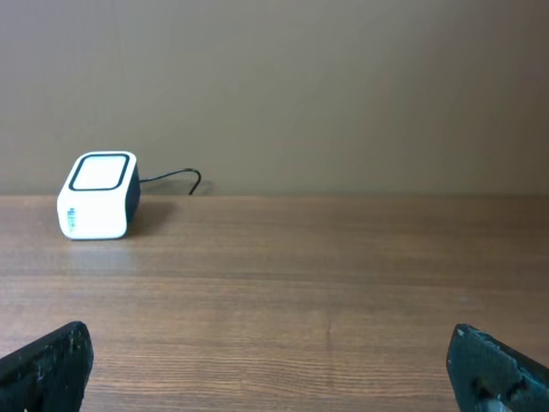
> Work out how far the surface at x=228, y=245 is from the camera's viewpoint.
19.0 in
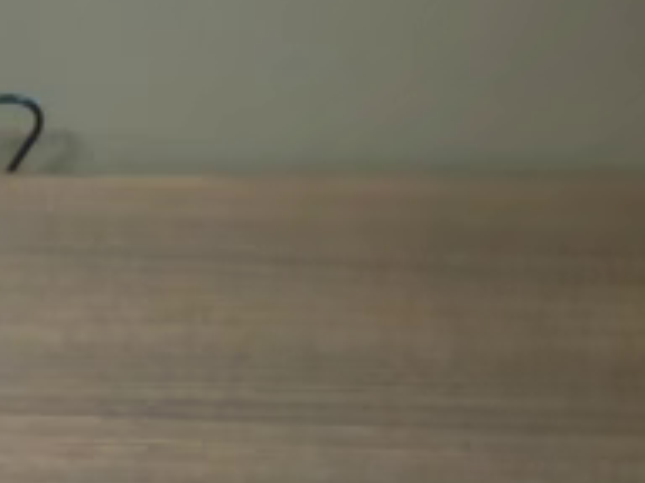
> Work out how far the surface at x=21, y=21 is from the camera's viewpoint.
23.4 in
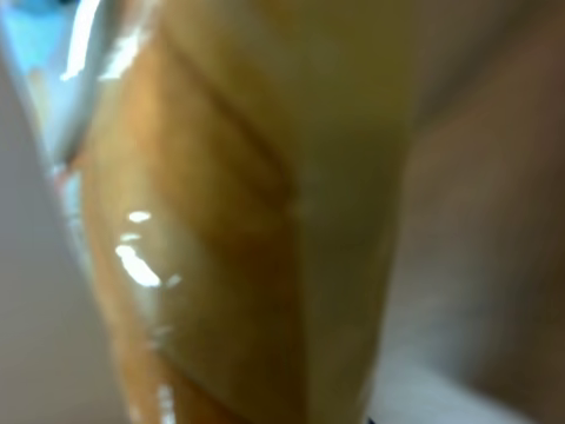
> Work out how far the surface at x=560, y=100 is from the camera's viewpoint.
6.5 in
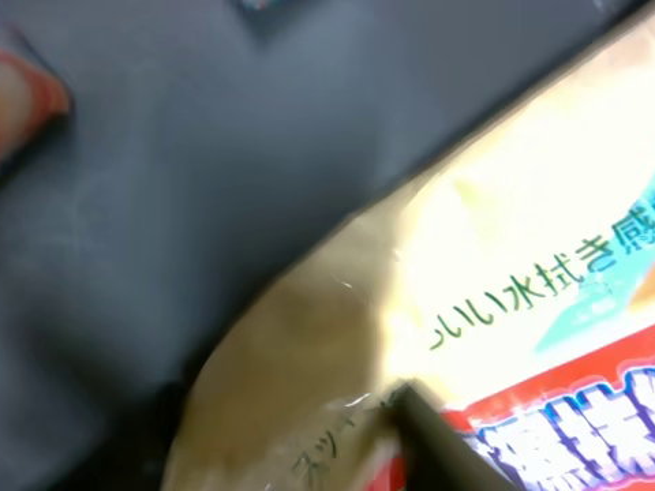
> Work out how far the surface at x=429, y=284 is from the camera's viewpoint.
3.8 in
